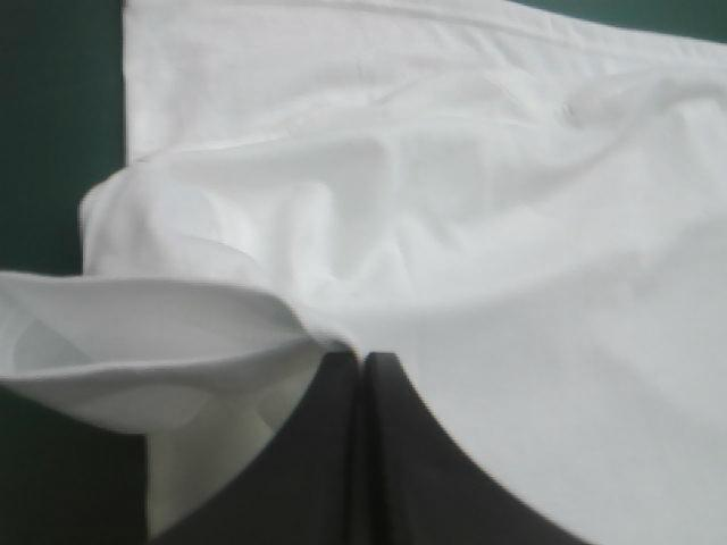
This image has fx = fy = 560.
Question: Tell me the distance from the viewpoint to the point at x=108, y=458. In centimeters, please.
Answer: 20 cm

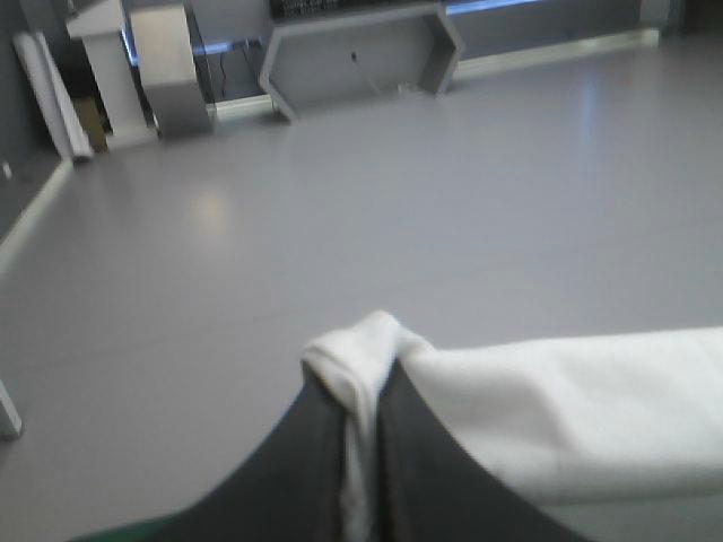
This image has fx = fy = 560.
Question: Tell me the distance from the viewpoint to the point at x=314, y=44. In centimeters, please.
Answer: 496 cm

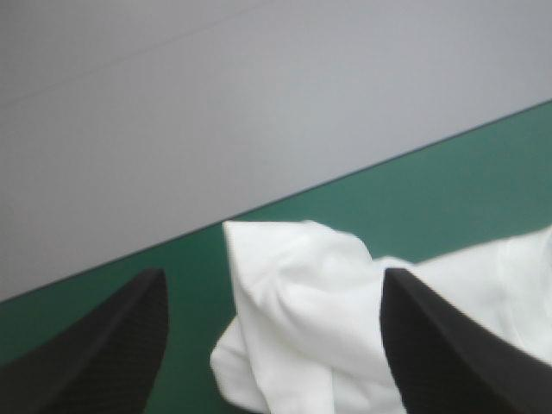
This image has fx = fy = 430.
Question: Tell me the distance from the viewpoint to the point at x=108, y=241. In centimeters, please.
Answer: 39 cm

